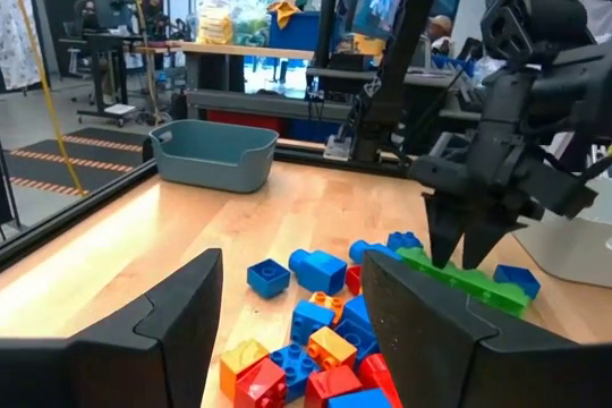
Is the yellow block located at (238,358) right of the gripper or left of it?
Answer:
Left
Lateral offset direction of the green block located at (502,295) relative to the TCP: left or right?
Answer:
Right
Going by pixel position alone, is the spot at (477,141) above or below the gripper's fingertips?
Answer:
Above
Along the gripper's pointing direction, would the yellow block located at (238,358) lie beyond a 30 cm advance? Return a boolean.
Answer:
False
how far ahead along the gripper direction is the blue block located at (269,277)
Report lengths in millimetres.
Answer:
Roughly 216 mm
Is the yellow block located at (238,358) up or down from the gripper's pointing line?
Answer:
Down
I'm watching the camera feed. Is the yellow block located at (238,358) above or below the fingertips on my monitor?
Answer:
Below
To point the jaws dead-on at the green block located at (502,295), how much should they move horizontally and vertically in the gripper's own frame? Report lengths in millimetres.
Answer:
Right by 222 mm and down by 141 mm
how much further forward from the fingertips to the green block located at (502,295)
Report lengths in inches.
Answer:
Roughly 7.9 in
